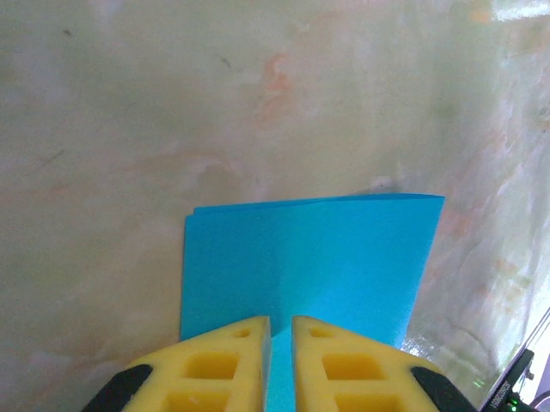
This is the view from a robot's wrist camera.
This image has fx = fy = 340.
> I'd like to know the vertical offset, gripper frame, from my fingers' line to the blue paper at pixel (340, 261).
Up: 0.3 inches.
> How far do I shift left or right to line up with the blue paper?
Right: 0.7 inches.
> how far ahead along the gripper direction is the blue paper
0.6 inches.
